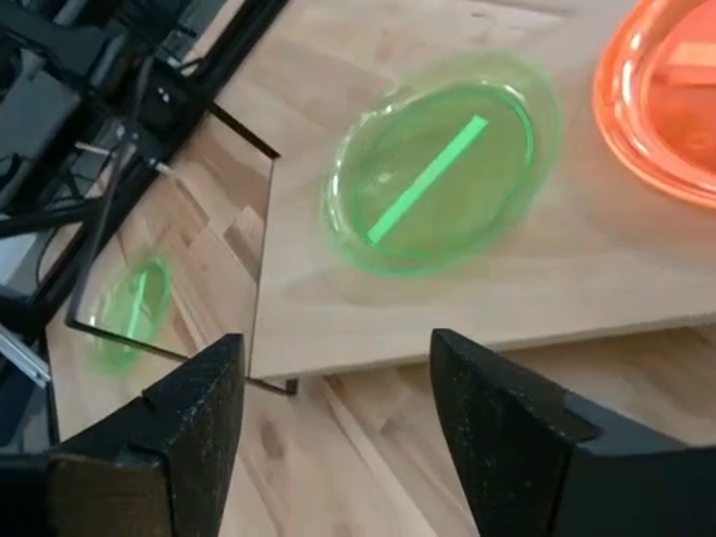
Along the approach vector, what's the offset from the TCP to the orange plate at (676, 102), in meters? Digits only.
0.148

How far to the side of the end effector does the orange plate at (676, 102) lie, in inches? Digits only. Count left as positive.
-6.8

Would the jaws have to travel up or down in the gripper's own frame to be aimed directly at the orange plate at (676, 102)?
up

